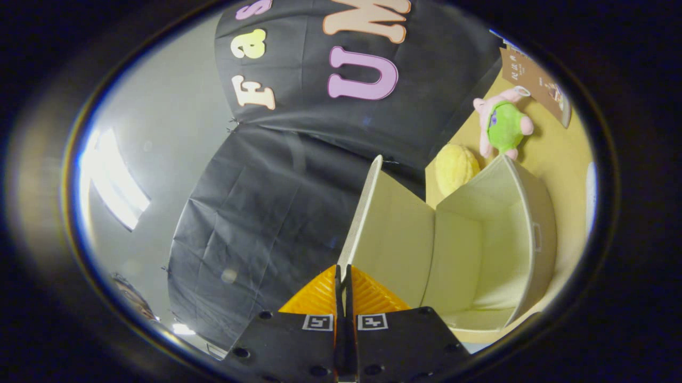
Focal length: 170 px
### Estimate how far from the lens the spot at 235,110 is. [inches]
40.3 in

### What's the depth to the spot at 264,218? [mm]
756 mm

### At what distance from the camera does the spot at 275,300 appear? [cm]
57.5 cm

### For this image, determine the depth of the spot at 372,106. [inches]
29.1 in

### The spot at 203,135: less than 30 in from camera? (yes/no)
no

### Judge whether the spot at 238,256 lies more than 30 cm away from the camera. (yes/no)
yes

